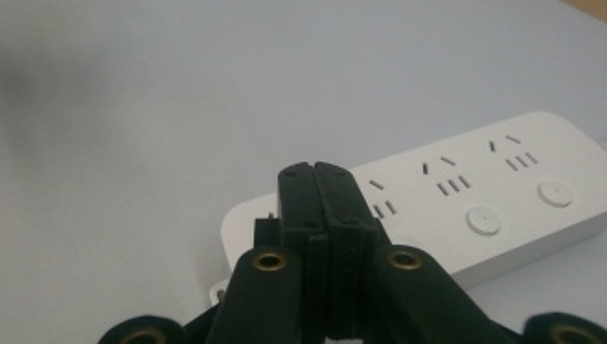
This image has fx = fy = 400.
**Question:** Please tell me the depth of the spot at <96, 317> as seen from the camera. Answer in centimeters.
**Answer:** 18.0 cm or so.

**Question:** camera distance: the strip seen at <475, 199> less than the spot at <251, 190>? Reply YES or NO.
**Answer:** YES

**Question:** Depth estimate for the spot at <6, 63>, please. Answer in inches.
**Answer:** Its depth is about 11.6 in.

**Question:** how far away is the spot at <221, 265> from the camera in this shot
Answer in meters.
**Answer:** About 0.201 m.

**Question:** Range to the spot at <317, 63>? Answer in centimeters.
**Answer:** Somewhere near 31.2 cm.

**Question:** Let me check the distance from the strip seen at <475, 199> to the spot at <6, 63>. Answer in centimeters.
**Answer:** Straight line: 34.5 cm.

